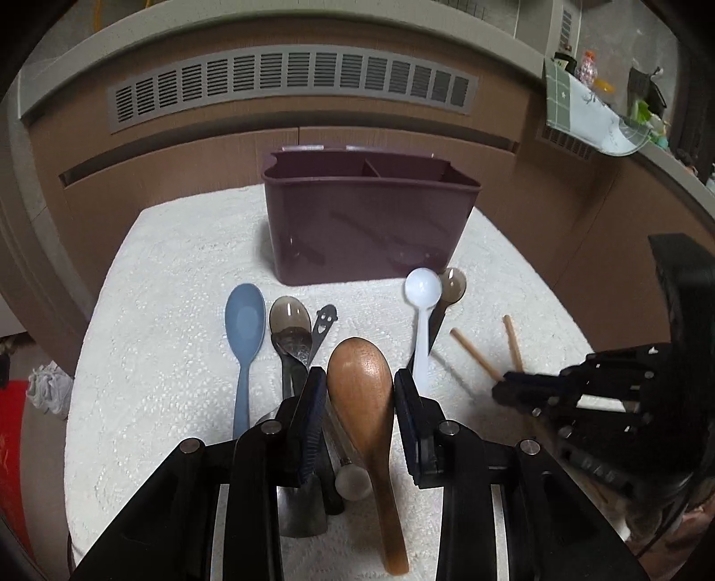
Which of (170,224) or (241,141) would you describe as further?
(241,141)

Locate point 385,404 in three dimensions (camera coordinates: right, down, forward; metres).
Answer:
(0.012, 0.045, 0.116)

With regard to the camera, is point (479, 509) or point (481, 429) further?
point (481, 429)

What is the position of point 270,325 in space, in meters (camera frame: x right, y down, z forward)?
(-0.071, 0.018, 0.212)

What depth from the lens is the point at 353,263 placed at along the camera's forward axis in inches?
9.68

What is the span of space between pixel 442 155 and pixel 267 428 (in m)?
0.50

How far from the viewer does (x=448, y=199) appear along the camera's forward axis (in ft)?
0.70

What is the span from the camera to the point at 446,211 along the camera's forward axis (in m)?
0.22

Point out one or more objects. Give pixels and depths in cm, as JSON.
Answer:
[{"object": "vent", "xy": [291, 85], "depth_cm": 28.6}, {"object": "smiley-face utensil", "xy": [323, 324], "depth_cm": 22.5}, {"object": "white textured cloth", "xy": [157, 358], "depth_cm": 17.9}, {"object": "wooden spoon", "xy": [364, 393], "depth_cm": 11.6}, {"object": "blue spoon", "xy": [244, 326], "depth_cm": 20.0}, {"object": "purple utensil caddy", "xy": [371, 215], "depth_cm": 21.1}]

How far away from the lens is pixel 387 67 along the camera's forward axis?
29.4cm

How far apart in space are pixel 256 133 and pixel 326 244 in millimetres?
257

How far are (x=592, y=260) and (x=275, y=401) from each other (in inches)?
37.62

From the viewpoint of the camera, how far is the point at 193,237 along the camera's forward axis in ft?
0.94

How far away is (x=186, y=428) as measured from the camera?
14.8 cm

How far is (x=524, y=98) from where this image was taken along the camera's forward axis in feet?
1.16

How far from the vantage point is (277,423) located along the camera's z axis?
3.11 inches

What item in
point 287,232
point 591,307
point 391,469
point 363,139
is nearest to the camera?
point 391,469

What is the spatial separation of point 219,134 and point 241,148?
45 mm
